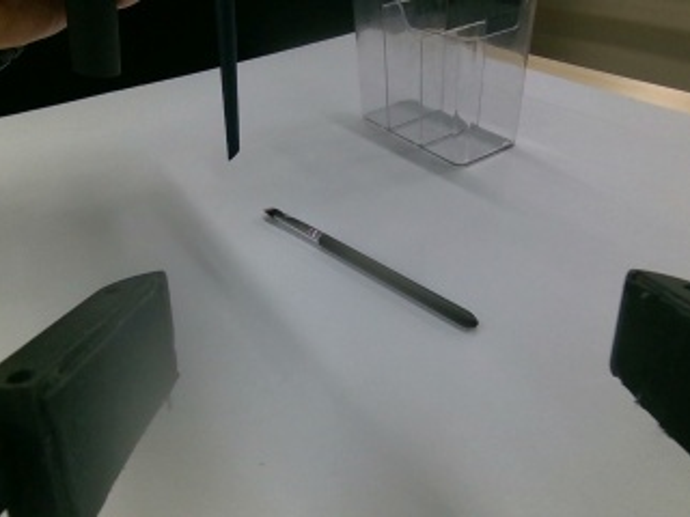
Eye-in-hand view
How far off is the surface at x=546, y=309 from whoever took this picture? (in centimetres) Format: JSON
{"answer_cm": 21.6}
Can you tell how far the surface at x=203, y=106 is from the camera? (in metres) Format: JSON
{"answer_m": 0.465}
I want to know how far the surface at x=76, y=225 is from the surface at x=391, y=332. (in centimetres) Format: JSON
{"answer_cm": 23.2}
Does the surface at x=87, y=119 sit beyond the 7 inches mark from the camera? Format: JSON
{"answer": true}
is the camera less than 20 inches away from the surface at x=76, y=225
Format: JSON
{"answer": true}
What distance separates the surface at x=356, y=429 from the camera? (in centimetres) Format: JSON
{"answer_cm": 17.9}
